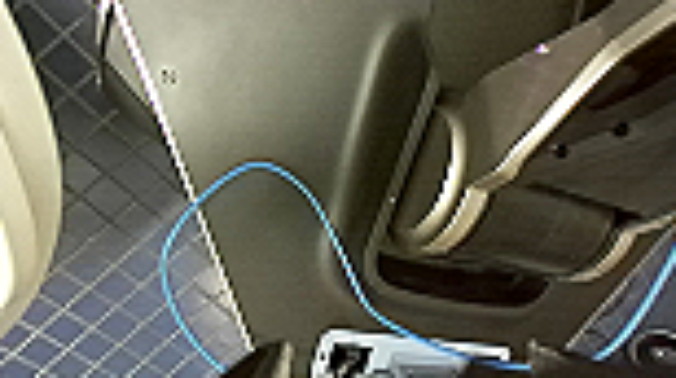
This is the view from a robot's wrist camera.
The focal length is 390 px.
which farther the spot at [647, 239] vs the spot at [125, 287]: The spot at [125, 287].
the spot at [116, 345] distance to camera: 63.3 centimeters.
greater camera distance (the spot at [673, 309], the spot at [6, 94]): The spot at [673, 309].
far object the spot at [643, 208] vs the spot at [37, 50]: The spot at [37, 50].
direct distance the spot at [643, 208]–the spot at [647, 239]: 23.8 centimeters.
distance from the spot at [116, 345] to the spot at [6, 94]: 58.6 centimeters.
